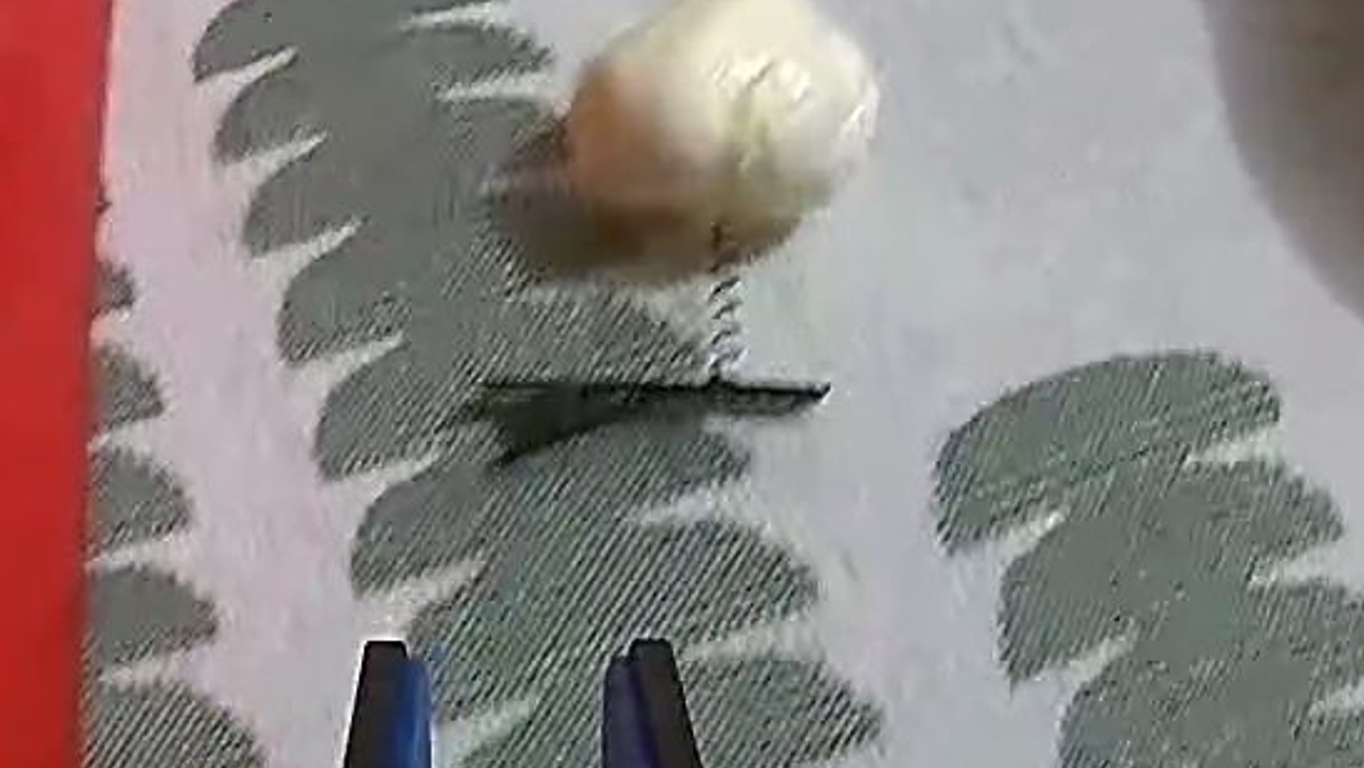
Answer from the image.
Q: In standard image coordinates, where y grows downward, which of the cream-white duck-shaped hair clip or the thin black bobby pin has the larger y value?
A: The thin black bobby pin
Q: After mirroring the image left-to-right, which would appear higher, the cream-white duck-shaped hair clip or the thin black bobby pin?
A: The cream-white duck-shaped hair clip
